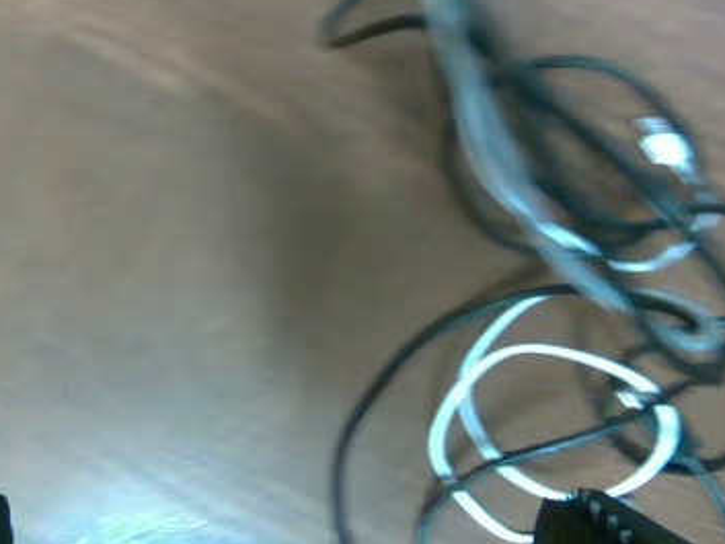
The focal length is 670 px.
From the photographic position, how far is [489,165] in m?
0.330

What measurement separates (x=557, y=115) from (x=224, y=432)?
219mm

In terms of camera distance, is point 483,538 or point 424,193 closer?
point 483,538

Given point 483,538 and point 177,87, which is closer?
point 483,538

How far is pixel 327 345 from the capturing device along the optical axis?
30.2cm

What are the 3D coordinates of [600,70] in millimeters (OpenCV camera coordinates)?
(115, -99, 348)

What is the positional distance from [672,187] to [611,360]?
0.090 m

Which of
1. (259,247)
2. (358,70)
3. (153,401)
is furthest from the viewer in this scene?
(358,70)

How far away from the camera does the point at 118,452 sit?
280 millimetres

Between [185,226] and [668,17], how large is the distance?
0.864 feet

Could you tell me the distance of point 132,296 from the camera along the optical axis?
29.4cm

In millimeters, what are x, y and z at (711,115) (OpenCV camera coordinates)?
(169, -76, 351)

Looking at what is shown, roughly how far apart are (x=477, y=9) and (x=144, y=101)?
17.1 cm

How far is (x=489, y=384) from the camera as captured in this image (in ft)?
1.014

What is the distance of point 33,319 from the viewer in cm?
28.6

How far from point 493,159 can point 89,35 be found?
0.205 m

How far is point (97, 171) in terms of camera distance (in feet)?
0.993

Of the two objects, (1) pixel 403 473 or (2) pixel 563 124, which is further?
(2) pixel 563 124

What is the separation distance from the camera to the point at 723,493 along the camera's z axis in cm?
31.4

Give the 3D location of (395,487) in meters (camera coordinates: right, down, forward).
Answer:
(0.014, 0.095, 0.294)

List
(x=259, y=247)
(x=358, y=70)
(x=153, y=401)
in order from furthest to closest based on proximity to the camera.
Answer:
1. (x=358, y=70)
2. (x=259, y=247)
3. (x=153, y=401)

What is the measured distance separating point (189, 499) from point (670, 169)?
0.274 meters

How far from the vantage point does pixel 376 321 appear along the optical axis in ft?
1.009
